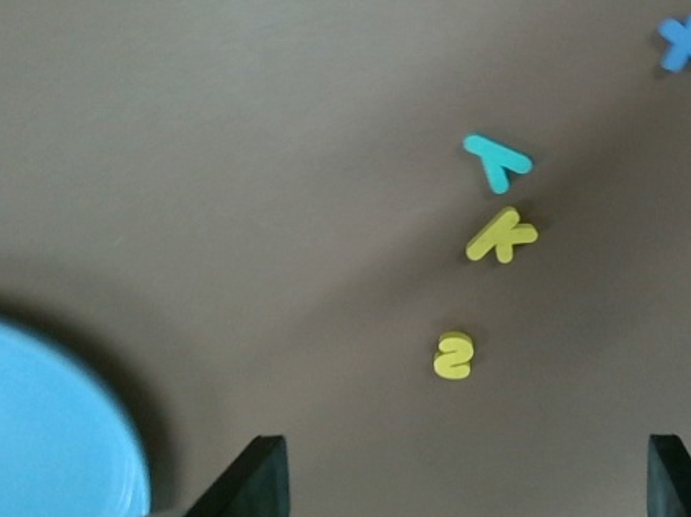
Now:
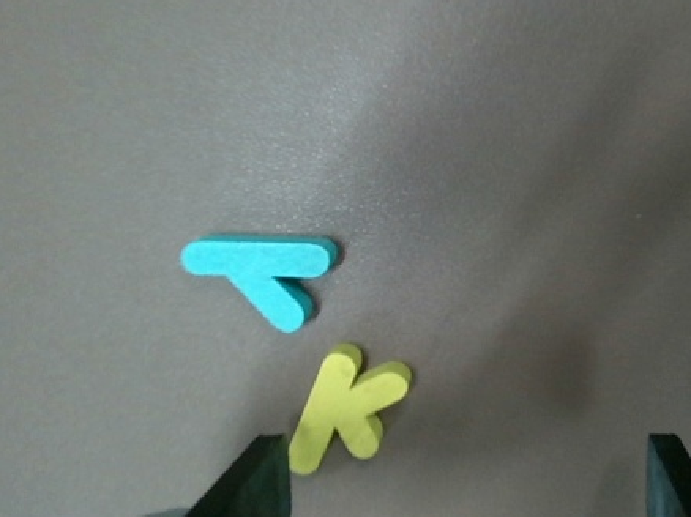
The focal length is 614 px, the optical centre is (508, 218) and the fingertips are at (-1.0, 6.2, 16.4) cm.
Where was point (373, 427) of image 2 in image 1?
[511, 251]
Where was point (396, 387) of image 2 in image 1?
[530, 235]
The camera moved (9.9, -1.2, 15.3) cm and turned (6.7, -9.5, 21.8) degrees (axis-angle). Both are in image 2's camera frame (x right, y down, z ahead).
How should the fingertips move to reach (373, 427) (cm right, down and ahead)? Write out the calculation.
Same point in image 1: (511, 251)
Lens distortion: small
With the camera's turn undone = (511, 251) rotated by (-6.7, 9.5, -21.8) degrees = (638, 300)
Disparity in x = 638 − 373 = 265 px
Pixels from centre = 638 − 508 = 130 px
Depth = (focal length × move right − pixels from centre × move ahead) ÷ disparity = (614 × 9.9 − 130 × 15.3) ÷ 265 = (6078.6 − 1989) ÷ 265 = 4089.6 ÷ 265 = 15.4 cm
Right of the camera = (x − centre x) × depth ÷ focal length = (373 − 508) × 15.4 ÷ 614 = -3.4 cm
Down from the camera = (y − centre y) × depth ÷ focal length = (427 − 218) × 15.4 ÷ 614 = 5.2 cm
From the fingertips = (right, down, depth) − fingertips = (-3.4, 5.2, 15.4) − (-1.0, 6.2, 16.4) = (-2.4, -1.0, -1.0) cm
Would closing now pinch that exact spot? maybe
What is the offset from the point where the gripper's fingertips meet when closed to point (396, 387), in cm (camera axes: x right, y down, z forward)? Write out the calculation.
Same point in image 1: (530, 235)
Lens distortion: small
With the camera's turn undone = (530, 235) rotated by (-6.7, 9.5, -21.8) degrees = (651, 278)
Disparity in x = 651 − 396 = 255 px
Pixels from centre = 651 − 508 = 143 px
Depth = (focal length × move right − pixels from centre × move ahead) ÷ disparity = (614 × 9.9 − 143 × 15.3) ÷ 255 = (6078.6 − 2187.9) ÷ 255 = 3890.7 ÷ 255 = 15.3 cm
Right of the camera = (x − centre x) × depth ÷ focal length = (396 − 508) × 15.3 ÷ 614 = -2.8 cm
Down from the camera = (y − centre y) × depth ÷ focal length = (387 − 218) × 15.3 ÷ 614 = 4.2 cm
From the fingertips = (right, down, depth) − fingertips = (-2.8, 4.2, 15.3) − (-1.0, 6.2, 16.4) = (-1.8, -2.0, -1.1) cm
Would closing now pinch that exact spot? no
